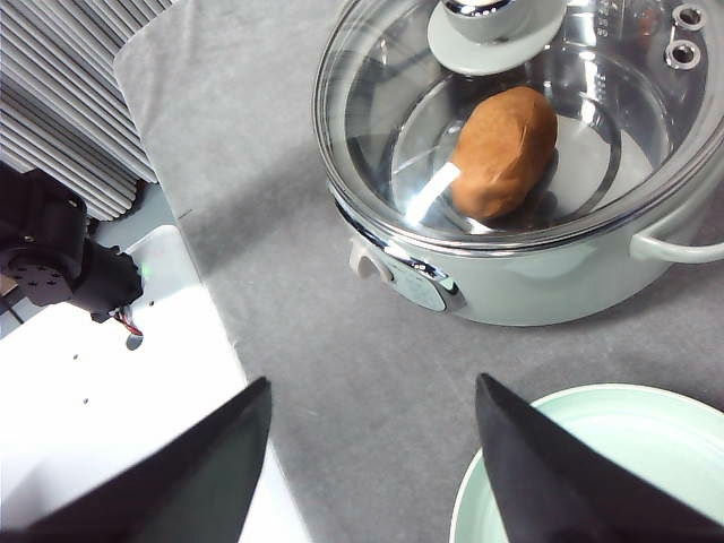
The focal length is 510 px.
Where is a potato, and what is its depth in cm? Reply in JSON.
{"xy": [506, 144], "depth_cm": 31.5}
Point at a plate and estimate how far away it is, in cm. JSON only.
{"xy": [662, 434], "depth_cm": 30.8}
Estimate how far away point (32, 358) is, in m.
0.522
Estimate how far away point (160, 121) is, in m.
0.600
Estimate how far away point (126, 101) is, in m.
0.640
